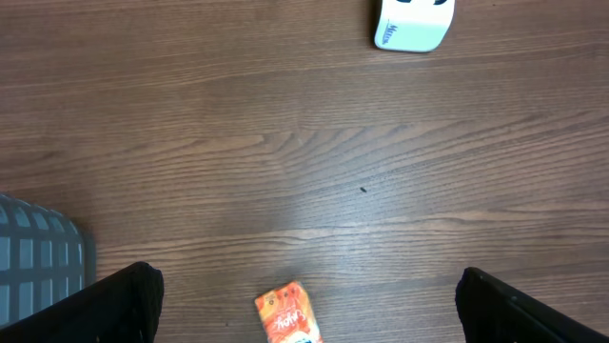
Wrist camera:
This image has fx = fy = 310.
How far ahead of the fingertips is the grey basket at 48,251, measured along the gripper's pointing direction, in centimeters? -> 13 cm
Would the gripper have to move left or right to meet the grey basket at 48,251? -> left
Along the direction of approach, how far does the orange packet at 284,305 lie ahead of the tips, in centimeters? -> 16 cm
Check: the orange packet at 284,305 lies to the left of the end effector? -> yes
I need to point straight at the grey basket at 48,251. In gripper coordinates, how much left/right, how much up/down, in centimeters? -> 22 cm left; 10 cm down
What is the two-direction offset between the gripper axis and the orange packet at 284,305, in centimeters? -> 2 cm left; 19 cm down
